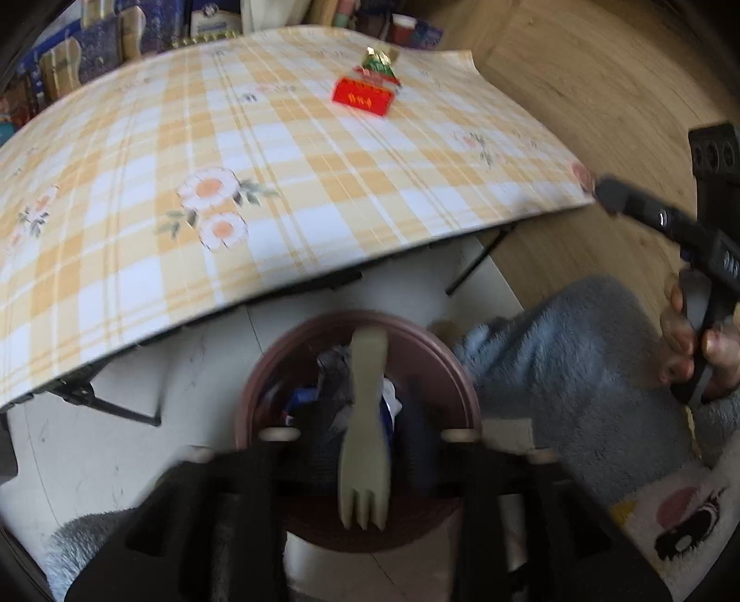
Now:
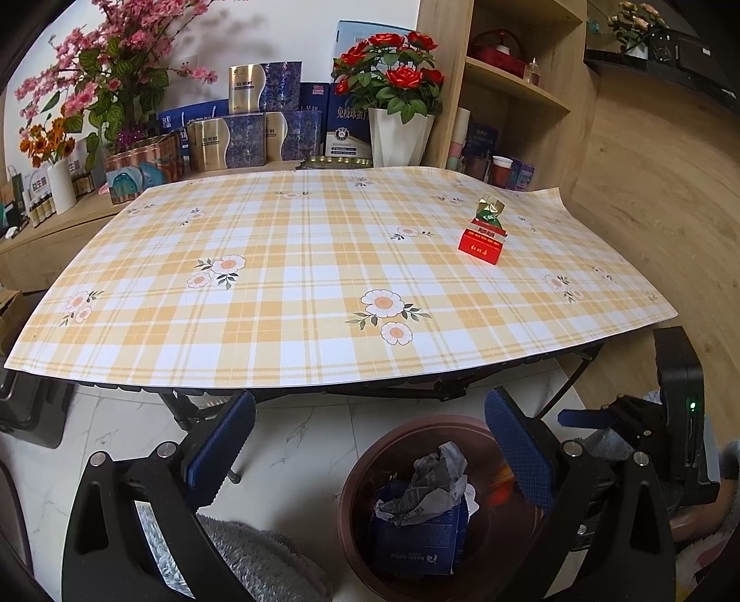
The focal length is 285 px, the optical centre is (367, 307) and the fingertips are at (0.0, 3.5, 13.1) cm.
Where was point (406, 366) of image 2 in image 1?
[235, 284]
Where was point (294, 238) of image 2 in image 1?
[115, 136]
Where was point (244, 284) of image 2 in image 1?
[52, 222]
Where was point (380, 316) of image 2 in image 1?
[201, 208]
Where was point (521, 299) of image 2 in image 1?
[421, 158]
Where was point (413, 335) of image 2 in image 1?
[248, 229]
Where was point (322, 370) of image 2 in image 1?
[123, 322]
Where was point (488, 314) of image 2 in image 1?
[370, 178]
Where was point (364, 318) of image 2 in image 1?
[178, 219]
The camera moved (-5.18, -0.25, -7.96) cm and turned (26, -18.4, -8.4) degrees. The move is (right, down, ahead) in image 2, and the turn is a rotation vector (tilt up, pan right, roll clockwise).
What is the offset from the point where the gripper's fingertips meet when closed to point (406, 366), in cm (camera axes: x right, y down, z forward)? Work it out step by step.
Same point in image 1: (235, 284)
Lens distortion: too large to triangulate
Estimated depth ≈ 21.0 cm
Right of the camera = (x - centre x) × depth / focal length = (406 - 367) × 21.0 / 285 = 2.9 cm
Down from the camera = (y - centre y) × depth / focal length = (366 - 307) × 21.0 / 285 = 4.3 cm
From the fingertips = (right, down, depth) - fingertips = (2.9, 4.3, 21.0) - (0.0, 3.5, 13.1) = (2.9, 0.8, 7.9) cm
Between the fingers? no
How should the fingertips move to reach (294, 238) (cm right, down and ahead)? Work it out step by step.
Same point in image 1: (115, 136)
Lens distortion: too large to triangulate
Estimated depth ≈ 33.8 cm
Right of the camera ≈ -9.1 cm
Down from the camera ≈ -8.5 cm
From the fingertips = (right, down, depth) - fingertips = (-9.1, -8.5, 33.8) - (0.0, 3.5, 13.1) = (-9.1, -12.0, 20.7) cm
Between the fingers? no
